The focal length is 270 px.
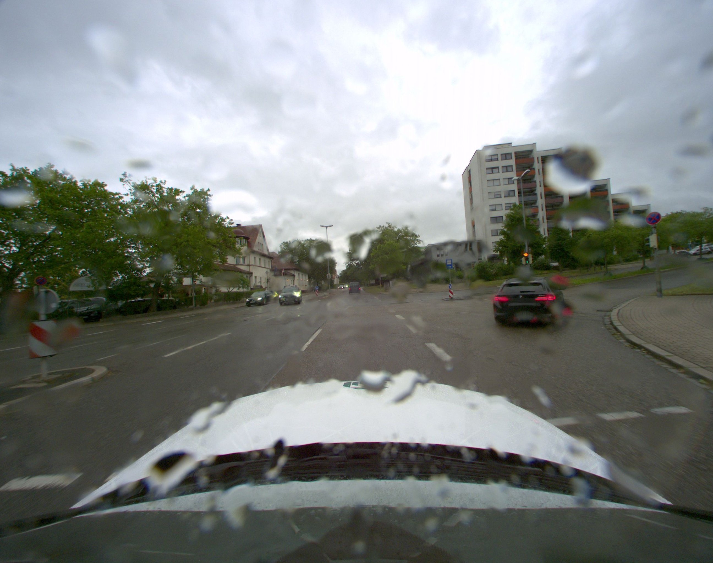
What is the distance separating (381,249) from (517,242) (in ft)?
71.0

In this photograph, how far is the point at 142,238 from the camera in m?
20.2

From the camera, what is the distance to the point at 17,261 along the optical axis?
65.7ft

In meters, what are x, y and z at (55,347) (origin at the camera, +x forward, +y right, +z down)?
(4.52, -5.18, 1.13)

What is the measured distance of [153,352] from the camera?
6867 mm

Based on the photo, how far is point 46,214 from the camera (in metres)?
17.8

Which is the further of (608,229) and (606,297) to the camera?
(608,229)

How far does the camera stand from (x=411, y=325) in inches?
363

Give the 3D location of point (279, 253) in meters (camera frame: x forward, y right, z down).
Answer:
(68.86, -21.28, -6.80)

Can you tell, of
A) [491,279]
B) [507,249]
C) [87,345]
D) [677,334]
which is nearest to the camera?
[87,345]

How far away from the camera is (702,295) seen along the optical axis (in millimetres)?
11130

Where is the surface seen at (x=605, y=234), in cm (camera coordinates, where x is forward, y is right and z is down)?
(2591, 2369, -434)

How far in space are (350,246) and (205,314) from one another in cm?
4046

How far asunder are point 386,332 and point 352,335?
1.07 meters

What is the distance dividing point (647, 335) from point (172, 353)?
11299mm

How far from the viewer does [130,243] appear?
2221 centimetres

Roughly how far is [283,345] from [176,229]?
19048 mm

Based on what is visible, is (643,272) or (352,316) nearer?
(352,316)

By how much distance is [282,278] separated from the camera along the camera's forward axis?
174 ft

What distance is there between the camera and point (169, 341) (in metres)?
8.47

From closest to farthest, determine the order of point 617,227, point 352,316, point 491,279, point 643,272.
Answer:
point 352,316 → point 617,227 → point 643,272 → point 491,279

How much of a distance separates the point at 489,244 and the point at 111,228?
57760mm

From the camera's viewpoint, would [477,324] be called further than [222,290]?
No
